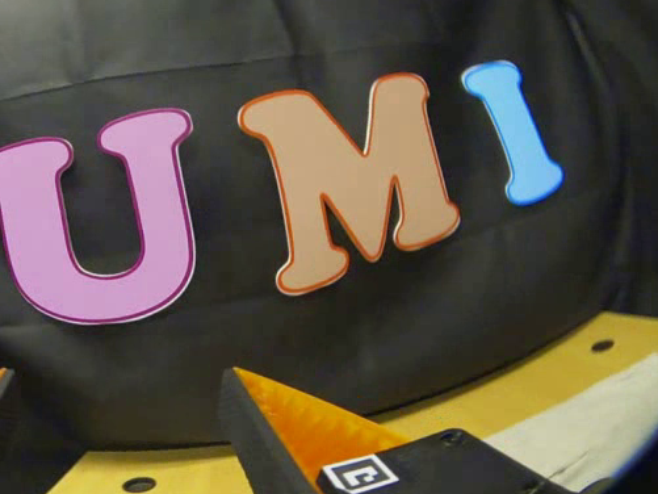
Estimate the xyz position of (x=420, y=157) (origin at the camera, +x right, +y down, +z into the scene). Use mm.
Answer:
(161, -154, 679)

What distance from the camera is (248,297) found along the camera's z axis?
1.968 ft

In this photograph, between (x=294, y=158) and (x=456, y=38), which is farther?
(x=456, y=38)

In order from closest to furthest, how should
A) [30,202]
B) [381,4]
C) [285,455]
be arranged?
[285,455]
[30,202]
[381,4]

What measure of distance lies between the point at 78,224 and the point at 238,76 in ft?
1.17

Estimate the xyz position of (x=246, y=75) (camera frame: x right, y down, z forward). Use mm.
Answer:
(-113, -300, 599)

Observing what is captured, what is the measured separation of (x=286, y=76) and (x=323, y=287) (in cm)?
37.0

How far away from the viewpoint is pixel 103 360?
1.792 ft

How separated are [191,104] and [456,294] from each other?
1.841ft

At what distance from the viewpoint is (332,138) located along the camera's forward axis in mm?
624

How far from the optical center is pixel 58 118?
0.49 metres

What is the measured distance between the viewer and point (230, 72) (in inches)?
23.28

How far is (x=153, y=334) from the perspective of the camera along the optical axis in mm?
558

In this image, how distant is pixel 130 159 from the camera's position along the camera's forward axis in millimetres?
524

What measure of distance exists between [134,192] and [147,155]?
0.207ft

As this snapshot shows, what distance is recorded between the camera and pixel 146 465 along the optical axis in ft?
2.13

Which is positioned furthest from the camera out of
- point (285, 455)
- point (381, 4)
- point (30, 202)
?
point (381, 4)

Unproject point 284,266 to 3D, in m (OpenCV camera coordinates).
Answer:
(-0.063, 0.030, 0.601)

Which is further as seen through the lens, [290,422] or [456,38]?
[456,38]

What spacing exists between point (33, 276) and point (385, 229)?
20.73 inches

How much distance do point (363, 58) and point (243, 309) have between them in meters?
0.51

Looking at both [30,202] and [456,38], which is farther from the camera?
[456,38]

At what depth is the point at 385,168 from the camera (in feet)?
2.13
